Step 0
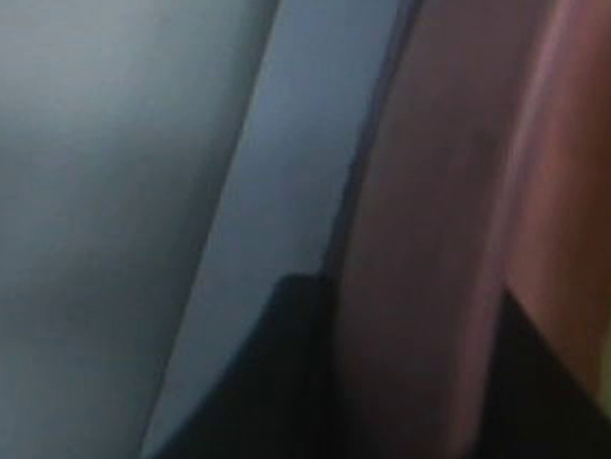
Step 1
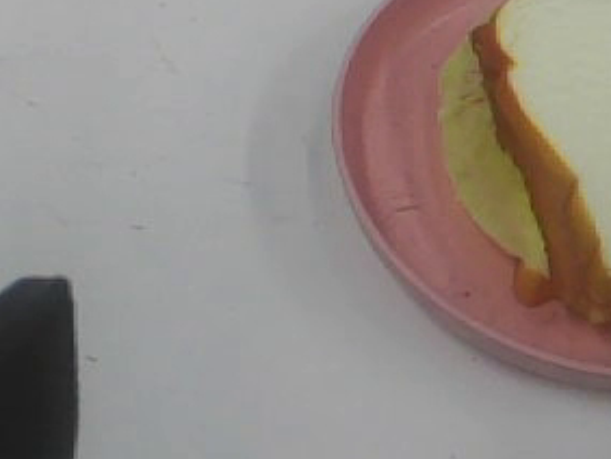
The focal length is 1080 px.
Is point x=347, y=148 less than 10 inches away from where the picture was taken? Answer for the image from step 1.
no
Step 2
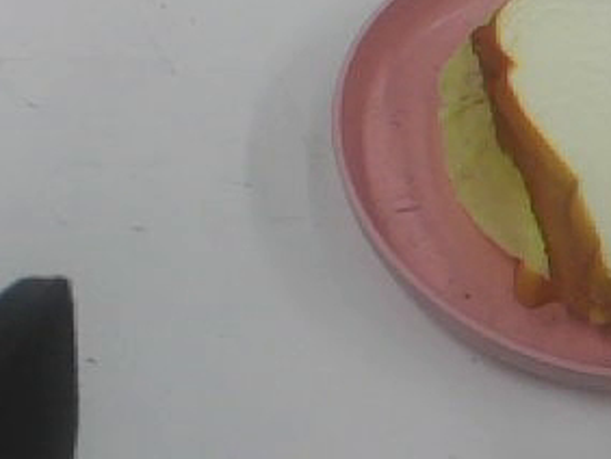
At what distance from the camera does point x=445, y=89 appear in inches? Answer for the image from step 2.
The depth is 17.2 inches.
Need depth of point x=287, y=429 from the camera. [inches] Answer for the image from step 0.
About 3.4 inches.
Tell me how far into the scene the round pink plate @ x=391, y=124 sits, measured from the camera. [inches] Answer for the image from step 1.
Roughly 17.4 inches.
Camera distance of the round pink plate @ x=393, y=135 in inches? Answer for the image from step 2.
Estimated at 17.3 inches.
